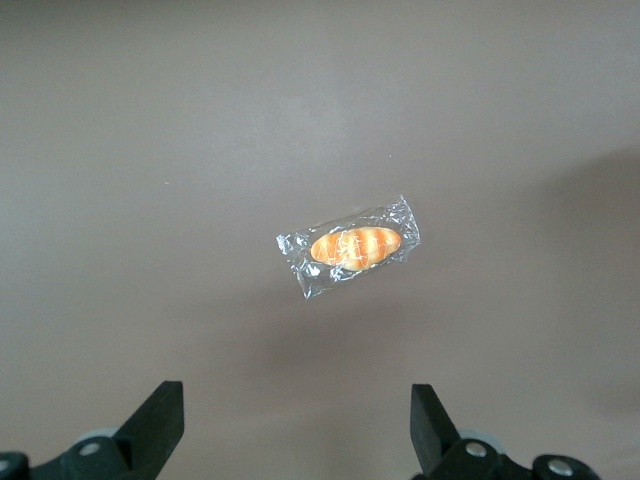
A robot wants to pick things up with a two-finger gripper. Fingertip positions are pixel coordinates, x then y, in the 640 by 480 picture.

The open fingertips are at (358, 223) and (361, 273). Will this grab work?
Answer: Yes

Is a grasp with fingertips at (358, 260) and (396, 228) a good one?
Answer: No

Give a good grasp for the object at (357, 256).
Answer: [[355, 220], [361, 276]]

